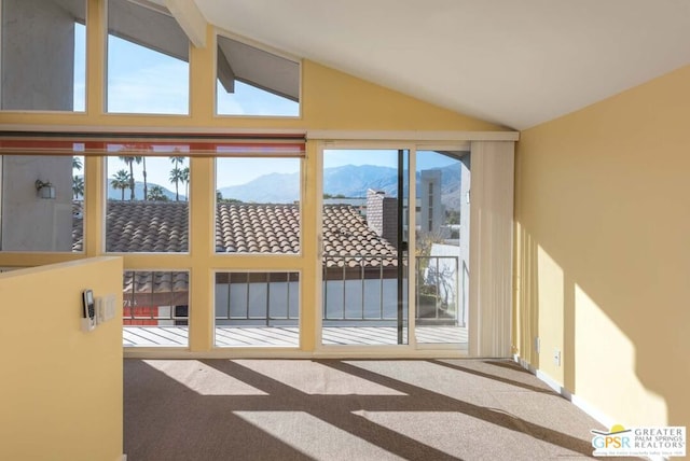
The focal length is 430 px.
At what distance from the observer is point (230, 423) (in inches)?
104

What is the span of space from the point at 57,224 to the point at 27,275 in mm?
2873

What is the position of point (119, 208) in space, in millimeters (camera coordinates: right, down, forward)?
(-2072, -203, 3947)

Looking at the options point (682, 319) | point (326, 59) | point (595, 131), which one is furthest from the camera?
point (326, 59)

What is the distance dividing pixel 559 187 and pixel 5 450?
3.37 metres

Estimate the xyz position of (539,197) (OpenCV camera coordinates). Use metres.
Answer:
(1.56, -0.26, 3.46)

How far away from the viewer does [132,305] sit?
411 centimetres

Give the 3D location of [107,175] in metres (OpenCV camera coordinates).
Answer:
(-2.16, -0.50, 3.91)

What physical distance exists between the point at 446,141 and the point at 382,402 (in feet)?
7.58

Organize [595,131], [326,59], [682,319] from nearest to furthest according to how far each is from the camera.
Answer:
[682,319], [595,131], [326,59]

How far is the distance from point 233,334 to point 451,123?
2810 mm

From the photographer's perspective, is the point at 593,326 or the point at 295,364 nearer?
the point at 593,326

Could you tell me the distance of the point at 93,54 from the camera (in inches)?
151

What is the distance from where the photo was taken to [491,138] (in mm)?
3795

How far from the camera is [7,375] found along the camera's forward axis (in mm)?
1391

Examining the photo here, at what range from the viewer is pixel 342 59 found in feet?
11.7

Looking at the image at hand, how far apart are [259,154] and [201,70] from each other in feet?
3.16

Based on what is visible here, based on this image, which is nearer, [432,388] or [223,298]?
[432,388]

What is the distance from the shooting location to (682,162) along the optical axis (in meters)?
2.08

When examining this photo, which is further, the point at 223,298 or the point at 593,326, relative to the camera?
the point at 223,298

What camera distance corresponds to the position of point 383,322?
4.05 m

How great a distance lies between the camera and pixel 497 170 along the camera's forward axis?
383 centimetres

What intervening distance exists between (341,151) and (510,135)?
4.93 ft
